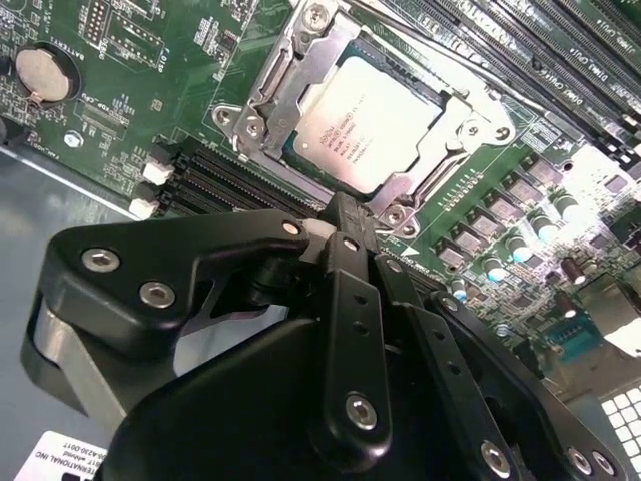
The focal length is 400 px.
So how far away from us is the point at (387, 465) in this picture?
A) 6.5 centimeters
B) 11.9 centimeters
A
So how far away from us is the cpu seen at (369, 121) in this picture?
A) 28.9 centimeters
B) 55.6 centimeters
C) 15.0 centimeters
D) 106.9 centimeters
C
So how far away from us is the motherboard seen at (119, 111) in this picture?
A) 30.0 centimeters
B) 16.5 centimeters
B
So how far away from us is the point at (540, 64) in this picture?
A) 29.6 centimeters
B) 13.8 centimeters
B
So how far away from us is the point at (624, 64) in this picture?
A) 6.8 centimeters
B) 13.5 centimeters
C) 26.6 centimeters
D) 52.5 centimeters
B
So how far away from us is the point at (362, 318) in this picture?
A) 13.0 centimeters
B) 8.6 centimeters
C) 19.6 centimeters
B
